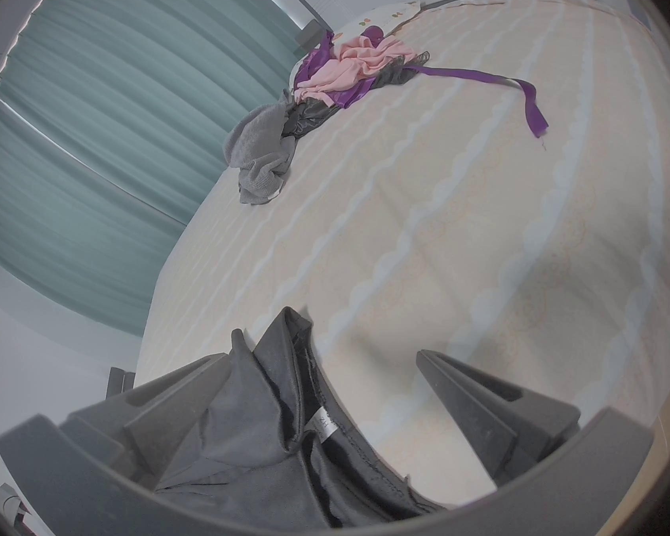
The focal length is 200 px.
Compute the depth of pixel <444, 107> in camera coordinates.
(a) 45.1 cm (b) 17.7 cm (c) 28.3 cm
b
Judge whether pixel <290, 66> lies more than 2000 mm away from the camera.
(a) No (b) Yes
a
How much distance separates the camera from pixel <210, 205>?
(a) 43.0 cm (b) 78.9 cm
b
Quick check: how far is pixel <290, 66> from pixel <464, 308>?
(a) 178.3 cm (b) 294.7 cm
a
